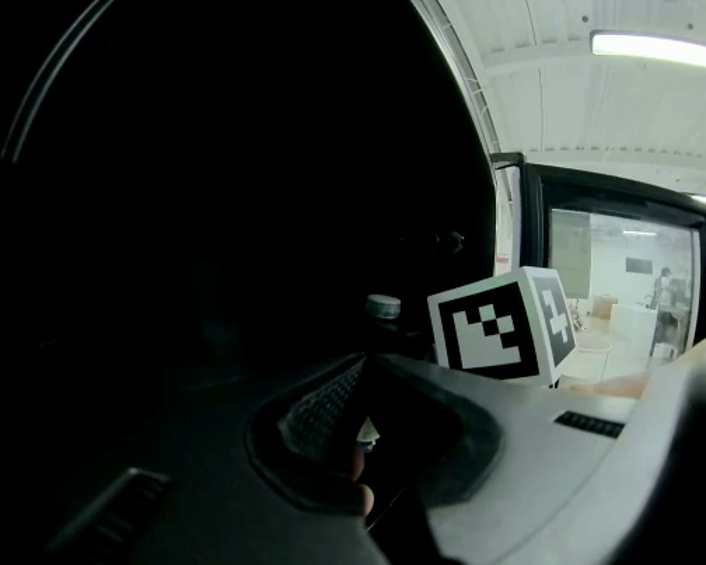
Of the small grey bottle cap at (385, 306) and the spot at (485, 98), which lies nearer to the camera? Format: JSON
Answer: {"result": "small grey bottle cap at (385, 306)"}
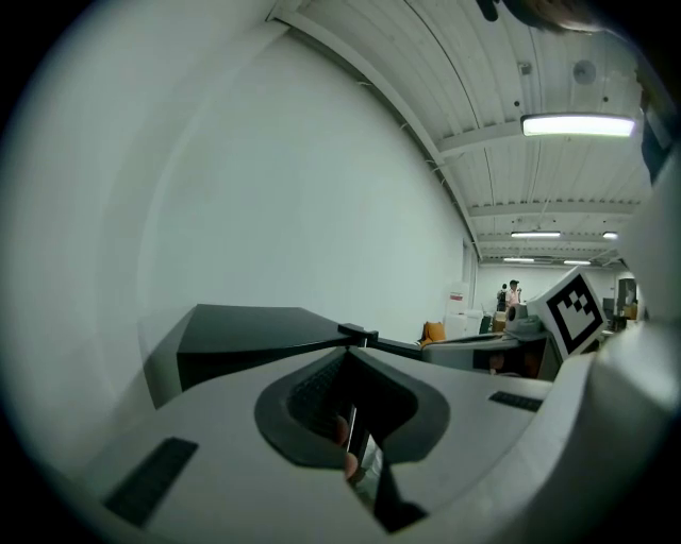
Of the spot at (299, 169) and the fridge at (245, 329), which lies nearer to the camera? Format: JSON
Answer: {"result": "fridge at (245, 329)"}
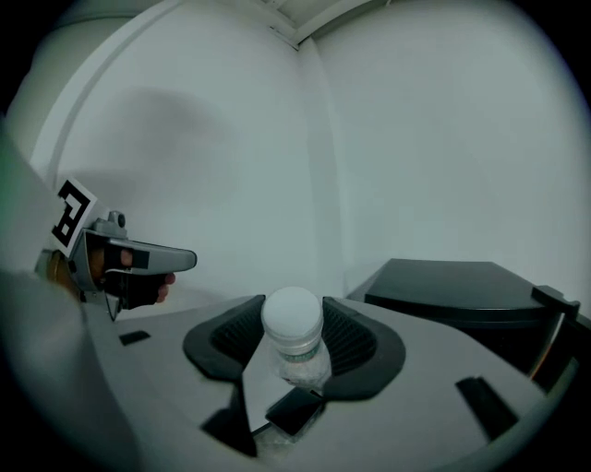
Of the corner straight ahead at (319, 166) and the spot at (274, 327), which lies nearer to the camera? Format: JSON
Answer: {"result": "spot at (274, 327)"}
